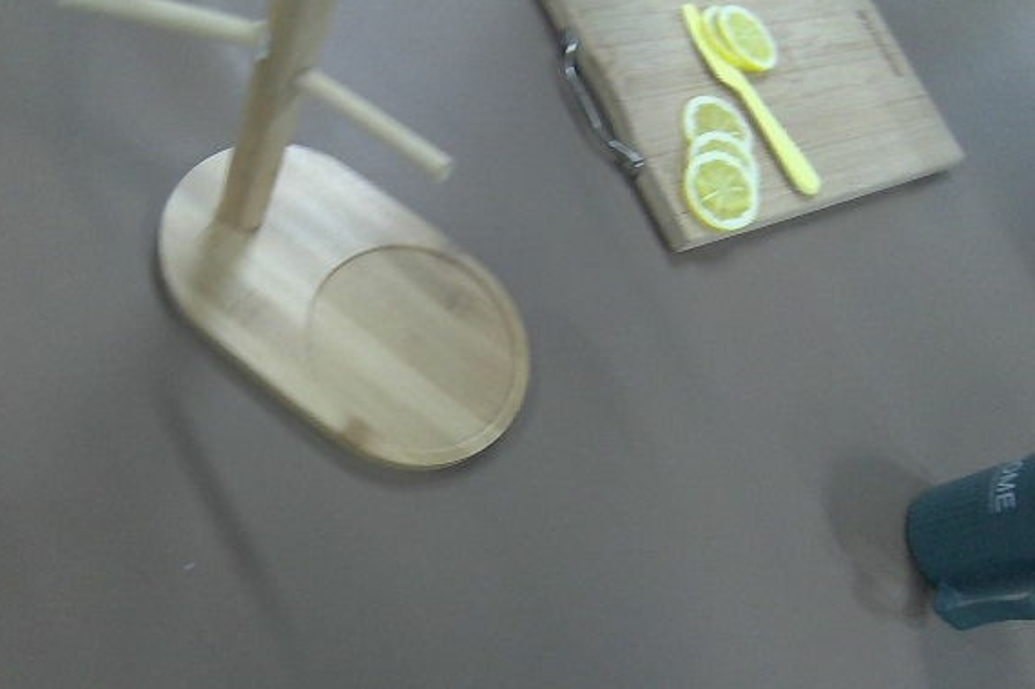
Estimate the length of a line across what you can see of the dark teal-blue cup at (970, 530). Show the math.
Physical size ≈ 9.3 cm
Endpoints: (970, 475), (970, 626)
Apparent size = 626 − 475 = 151 px
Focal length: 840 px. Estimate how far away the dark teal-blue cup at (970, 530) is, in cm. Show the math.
Depth = focal length × physical size ÷ apparent size = 840 × 9.3 ÷ 151 = 51.7 cm
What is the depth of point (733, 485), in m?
0.517
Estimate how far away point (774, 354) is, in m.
0.569
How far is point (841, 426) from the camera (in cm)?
56.7
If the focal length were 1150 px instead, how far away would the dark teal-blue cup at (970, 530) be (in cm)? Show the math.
Depth = focal length × physical size ÷ apparent size = 1150 × 9.3 ÷ 151 = 70.8 cm
